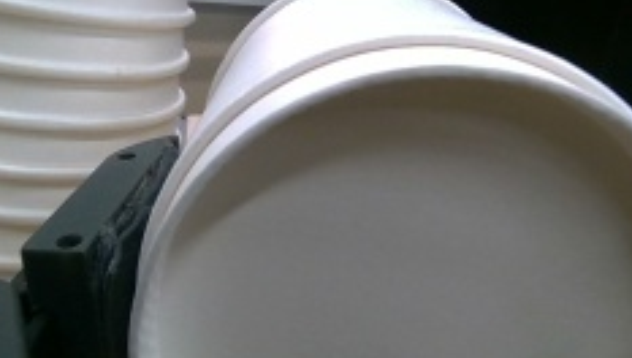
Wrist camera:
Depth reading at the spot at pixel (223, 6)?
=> 71.2 inches
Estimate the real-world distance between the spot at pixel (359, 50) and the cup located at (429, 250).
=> 1.1 inches
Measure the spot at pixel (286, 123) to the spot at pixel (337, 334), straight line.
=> 1.1 inches
